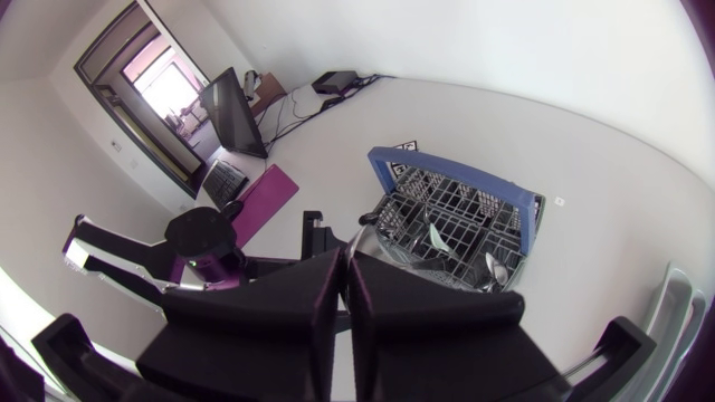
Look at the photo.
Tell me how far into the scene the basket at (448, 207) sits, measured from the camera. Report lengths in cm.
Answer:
31.5 centimetres
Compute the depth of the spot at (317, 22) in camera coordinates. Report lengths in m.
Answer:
0.959 metres
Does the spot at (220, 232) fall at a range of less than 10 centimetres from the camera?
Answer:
no
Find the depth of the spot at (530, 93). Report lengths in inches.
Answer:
19.6 inches
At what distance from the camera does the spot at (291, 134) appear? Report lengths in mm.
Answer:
1006 millimetres
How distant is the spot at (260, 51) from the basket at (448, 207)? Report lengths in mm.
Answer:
2056 millimetres
